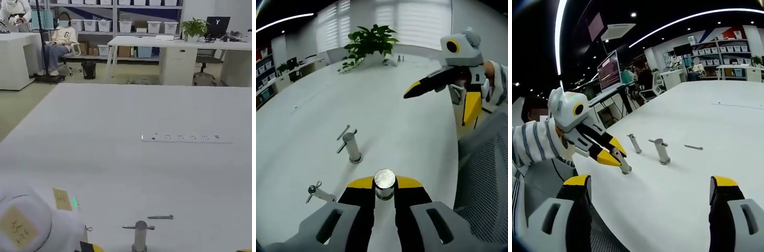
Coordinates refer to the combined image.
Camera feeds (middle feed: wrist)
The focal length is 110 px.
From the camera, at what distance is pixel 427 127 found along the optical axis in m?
0.273

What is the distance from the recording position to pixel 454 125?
0.277 meters

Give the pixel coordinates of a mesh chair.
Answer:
(491,174)

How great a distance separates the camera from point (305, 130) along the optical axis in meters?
0.270

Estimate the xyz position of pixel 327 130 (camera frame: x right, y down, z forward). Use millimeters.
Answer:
(-145, 11, 270)

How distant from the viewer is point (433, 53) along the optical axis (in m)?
1.704

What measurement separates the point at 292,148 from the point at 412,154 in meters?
0.296

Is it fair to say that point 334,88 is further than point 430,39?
No

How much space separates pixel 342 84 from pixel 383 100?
27.4cm

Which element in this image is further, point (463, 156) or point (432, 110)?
point (432, 110)

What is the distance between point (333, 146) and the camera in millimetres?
232

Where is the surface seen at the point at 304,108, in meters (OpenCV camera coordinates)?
(-0.304, -0.069, 0.358)

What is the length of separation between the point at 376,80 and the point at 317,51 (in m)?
4.050

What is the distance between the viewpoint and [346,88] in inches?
18.25

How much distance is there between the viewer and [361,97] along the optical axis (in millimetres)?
392

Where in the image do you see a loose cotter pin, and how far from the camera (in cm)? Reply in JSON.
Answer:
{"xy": [344, 129], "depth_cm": 27.0}

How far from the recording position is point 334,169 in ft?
0.624

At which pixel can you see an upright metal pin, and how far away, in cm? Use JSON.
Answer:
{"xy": [385, 179], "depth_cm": 9.7}

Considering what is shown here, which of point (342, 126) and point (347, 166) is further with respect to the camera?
point (342, 126)

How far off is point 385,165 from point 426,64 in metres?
1.137
